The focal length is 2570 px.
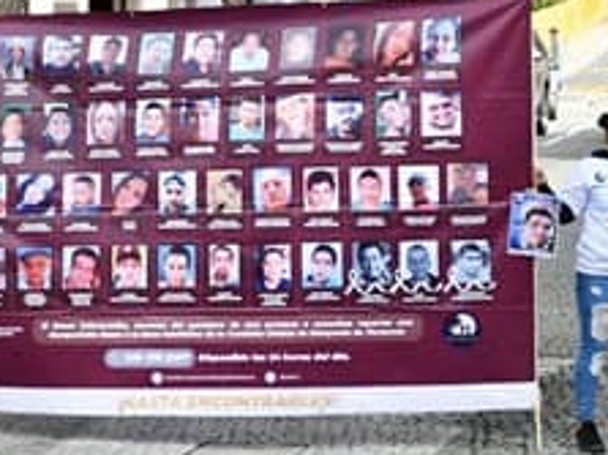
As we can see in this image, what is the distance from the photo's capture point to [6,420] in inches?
528

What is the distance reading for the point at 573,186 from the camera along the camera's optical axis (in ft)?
41.0

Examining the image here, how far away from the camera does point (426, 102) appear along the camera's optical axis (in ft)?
40.7

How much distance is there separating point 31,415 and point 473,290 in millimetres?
2430

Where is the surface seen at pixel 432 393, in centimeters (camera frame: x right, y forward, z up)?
(62, 1251, -81)

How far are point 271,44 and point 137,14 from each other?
0.71m

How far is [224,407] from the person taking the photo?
41.4 ft

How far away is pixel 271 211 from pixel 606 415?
7.38 ft

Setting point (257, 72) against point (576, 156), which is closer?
point (257, 72)

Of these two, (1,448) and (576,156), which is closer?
(1,448)

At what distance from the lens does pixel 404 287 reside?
12.5 m

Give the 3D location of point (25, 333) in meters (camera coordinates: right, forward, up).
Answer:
(-1.39, 12.84, -0.53)

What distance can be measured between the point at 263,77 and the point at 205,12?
449 millimetres

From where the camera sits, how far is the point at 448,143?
1242cm

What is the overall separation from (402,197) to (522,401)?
1.15m

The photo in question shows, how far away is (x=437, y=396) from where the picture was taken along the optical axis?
1250 centimetres

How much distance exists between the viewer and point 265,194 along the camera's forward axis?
1261 cm

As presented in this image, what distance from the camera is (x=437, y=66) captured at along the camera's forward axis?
12433mm

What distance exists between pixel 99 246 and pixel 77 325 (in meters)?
0.41

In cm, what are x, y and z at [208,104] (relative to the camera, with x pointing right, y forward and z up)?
(-47, 1266, 60)
